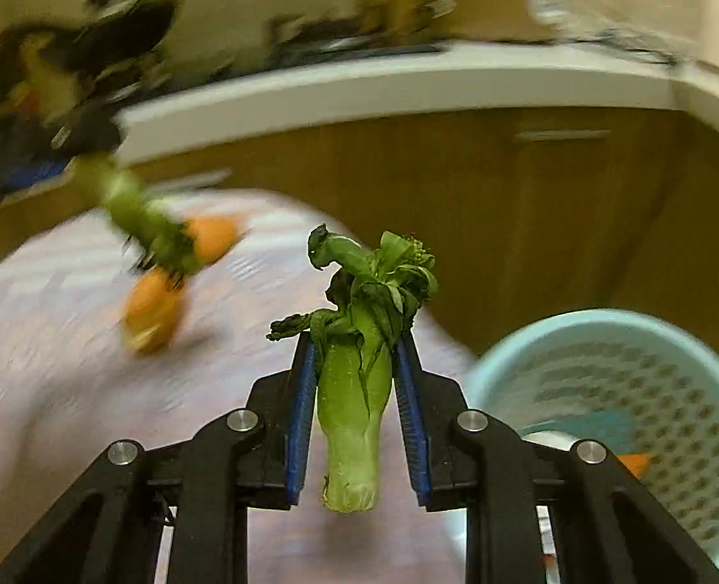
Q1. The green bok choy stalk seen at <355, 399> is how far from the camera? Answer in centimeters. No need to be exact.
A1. About 11 cm

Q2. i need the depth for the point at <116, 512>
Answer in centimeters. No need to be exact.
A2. About 5 cm

